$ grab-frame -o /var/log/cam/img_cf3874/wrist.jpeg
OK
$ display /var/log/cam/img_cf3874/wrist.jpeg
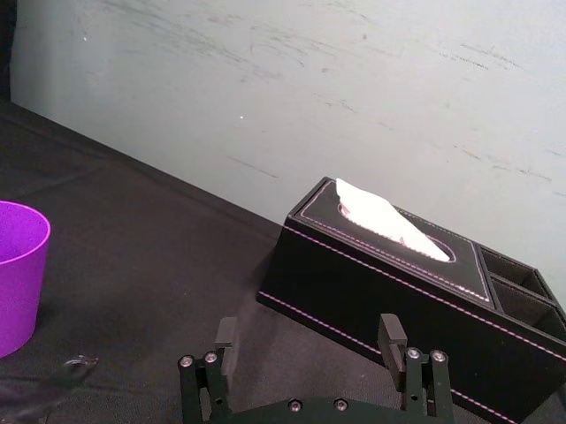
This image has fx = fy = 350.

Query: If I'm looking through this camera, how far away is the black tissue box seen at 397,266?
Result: About 26.6 centimeters.
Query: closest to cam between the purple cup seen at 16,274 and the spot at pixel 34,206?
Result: The purple cup seen at 16,274.
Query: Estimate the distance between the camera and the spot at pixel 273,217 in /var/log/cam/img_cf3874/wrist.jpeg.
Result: About 75.0 centimeters.
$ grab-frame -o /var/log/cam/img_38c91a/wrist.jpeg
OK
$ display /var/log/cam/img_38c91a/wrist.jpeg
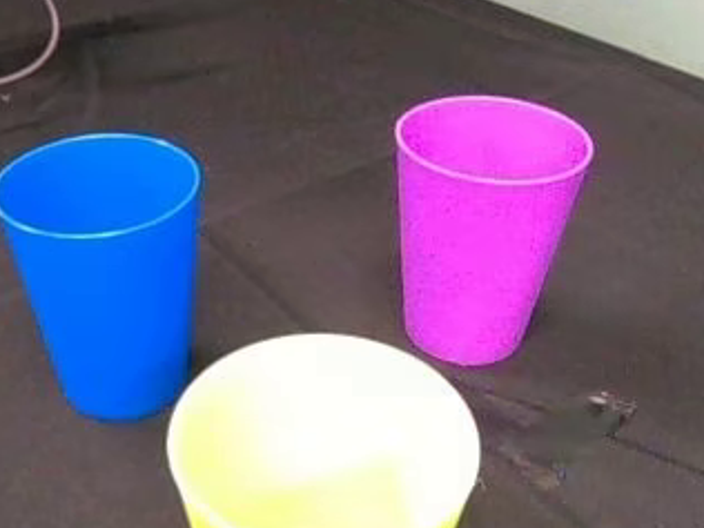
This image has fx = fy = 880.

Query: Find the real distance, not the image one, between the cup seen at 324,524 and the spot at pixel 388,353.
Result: About 4.8 centimeters.
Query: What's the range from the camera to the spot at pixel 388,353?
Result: About 20.0 centimeters.
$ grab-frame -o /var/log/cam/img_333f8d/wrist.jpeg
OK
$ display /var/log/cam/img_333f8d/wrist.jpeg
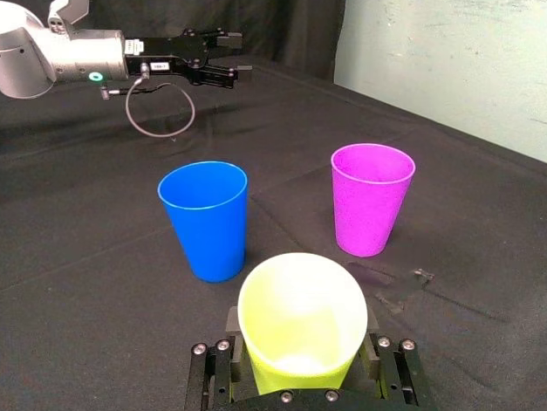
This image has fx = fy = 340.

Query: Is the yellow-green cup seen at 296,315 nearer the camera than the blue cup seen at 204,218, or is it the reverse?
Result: The yellow-green cup.
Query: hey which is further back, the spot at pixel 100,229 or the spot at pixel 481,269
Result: The spot at pixel 100,229.
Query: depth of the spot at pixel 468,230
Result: About 31.8 centimeters.
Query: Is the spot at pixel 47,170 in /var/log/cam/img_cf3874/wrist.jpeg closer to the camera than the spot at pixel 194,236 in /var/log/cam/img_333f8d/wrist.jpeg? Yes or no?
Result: No.
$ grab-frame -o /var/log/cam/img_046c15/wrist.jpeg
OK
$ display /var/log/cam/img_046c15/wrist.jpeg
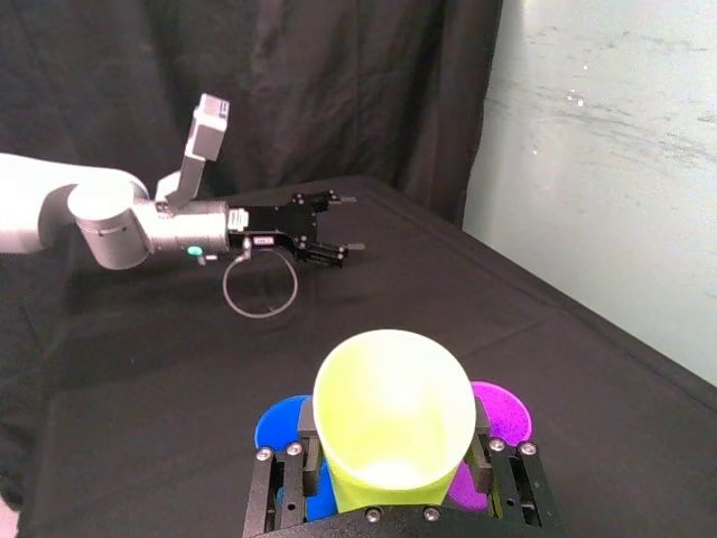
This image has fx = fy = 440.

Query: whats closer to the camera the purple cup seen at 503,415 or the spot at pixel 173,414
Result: The purple cup seen at 503,415.
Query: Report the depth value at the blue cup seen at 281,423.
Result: About 32.4 centimeters.
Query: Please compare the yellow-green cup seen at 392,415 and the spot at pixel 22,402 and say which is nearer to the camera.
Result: The yellow-green cup seen at 392,415.
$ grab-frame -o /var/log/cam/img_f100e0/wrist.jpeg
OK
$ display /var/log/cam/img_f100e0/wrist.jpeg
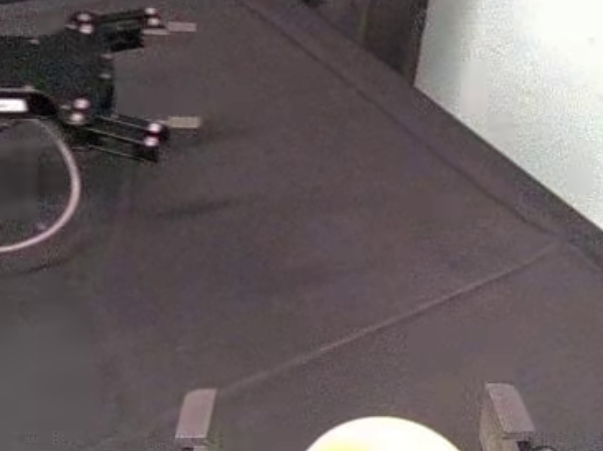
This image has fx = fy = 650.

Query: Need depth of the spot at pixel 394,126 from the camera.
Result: About 56.8 centimeters.
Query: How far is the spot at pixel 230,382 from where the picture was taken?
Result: About 36.0 centimeters.
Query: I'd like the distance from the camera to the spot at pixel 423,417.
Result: About 34.7 centimeters.
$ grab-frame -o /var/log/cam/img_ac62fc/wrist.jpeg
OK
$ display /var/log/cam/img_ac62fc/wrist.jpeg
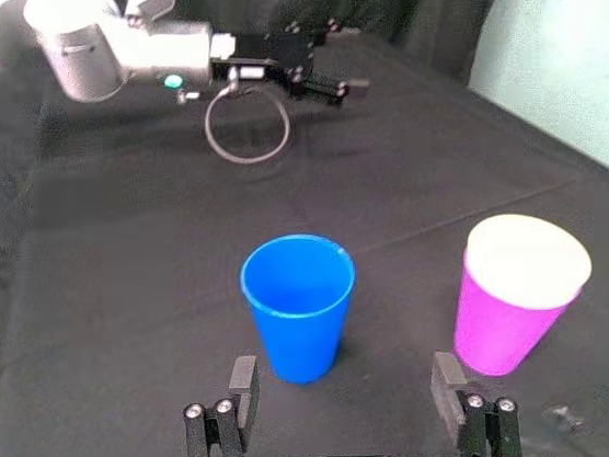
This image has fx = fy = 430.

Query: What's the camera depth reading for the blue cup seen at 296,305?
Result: About 29.6 centimeters.
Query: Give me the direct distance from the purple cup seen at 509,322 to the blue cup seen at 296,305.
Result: About 13.5 centimeters.
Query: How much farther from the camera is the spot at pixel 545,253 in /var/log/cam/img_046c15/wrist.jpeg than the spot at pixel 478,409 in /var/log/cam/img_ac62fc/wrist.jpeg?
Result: 79.5 centimeters.
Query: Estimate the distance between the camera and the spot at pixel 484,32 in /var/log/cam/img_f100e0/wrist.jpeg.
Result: About 89.1 centimeters.
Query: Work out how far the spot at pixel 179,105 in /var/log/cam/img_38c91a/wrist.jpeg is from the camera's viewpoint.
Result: About 50.1 centimeters.
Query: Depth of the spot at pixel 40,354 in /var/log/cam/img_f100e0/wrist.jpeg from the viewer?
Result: About 36.9 centimeters.
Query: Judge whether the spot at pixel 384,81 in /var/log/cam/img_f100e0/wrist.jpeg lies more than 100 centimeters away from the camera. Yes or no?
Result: No.
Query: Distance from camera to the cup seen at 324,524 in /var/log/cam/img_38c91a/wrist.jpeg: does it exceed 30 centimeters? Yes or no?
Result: No.
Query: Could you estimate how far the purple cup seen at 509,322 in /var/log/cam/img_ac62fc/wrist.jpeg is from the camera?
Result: About 23.2 centimeters.
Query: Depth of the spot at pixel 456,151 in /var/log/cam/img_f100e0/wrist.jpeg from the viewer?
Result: About 54.1 centimeters.
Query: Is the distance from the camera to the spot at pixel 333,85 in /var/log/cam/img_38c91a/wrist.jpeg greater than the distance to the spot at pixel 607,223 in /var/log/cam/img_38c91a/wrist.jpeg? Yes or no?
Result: Yes.
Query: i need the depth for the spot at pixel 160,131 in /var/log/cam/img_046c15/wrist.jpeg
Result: About 78.9 centimeters.
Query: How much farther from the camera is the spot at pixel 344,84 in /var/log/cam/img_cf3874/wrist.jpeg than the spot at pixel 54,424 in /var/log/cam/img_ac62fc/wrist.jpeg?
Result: 34.7 centimeters.
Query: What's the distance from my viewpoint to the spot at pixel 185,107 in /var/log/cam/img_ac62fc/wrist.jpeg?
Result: About 60.7 centimeters.
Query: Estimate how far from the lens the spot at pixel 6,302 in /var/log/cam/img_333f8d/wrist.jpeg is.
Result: About 26.8 centimeters.
